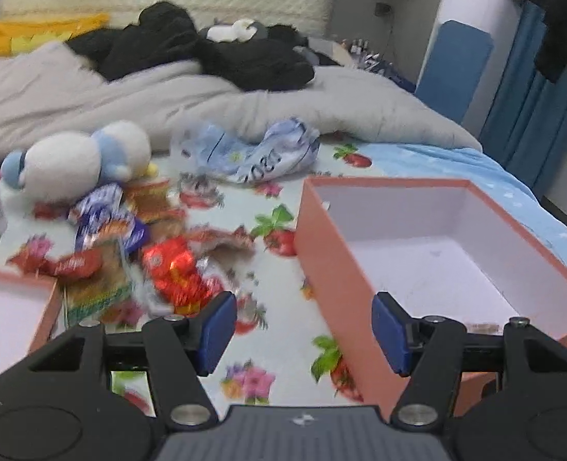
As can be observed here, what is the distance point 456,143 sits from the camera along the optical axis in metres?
1.015

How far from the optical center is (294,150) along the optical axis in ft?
2.370

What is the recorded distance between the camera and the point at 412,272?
1.885ft

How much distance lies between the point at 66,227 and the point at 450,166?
2.903 ft

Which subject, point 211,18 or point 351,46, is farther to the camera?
point 351,46

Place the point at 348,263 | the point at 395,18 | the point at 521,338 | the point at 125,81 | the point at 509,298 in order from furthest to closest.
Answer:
the point at 395,18 > the point at 125,81 > the point at 509,298 > the point at 348,263 > the point at 521,338

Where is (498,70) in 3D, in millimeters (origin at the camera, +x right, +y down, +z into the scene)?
(1405, -1040, 2089)

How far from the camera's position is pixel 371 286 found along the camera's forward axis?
35.5 cm

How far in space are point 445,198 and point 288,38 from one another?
1286mm

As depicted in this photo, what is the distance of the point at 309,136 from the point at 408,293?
1.290 ft

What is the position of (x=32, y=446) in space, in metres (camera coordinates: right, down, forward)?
(-0.042, 0.036, 0.046)

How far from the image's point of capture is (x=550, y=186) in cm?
209.8

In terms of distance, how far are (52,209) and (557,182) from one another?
8.699ft

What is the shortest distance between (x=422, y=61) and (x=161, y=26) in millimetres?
1471

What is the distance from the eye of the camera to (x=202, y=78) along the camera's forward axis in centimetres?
86.6

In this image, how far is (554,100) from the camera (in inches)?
71.39

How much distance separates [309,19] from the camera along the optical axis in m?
1.924

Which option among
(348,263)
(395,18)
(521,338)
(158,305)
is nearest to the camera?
(521,338)

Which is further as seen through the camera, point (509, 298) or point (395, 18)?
point (395, 18)

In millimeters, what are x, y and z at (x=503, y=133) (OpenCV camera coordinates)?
(1482, -642, 2234)

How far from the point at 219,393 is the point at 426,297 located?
0.325 m

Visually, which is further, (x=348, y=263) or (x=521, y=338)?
(x=348, y=263)

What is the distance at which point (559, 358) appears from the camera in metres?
0.070
